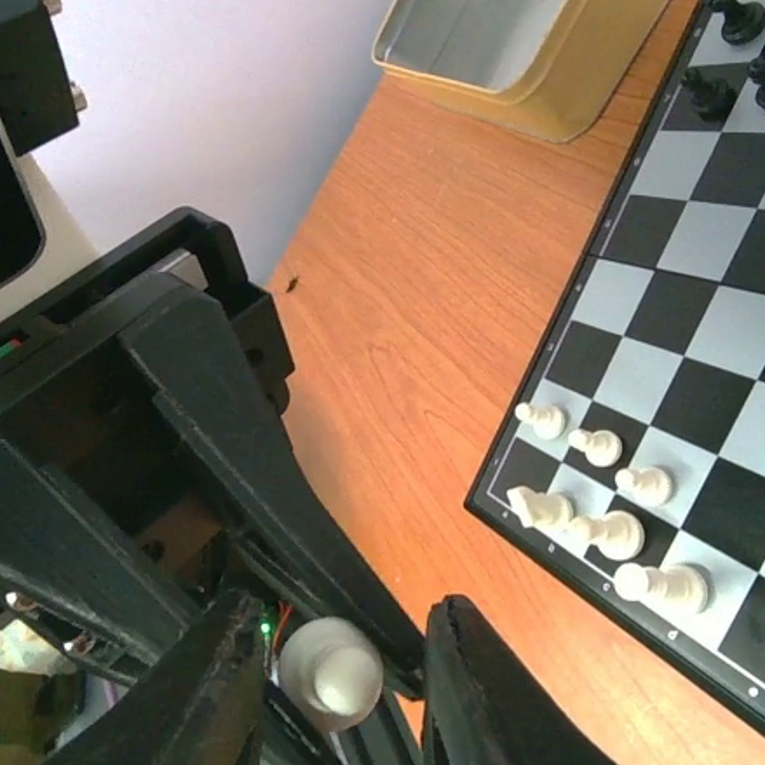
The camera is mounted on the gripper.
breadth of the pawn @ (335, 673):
14 mm
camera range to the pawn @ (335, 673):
91 mm
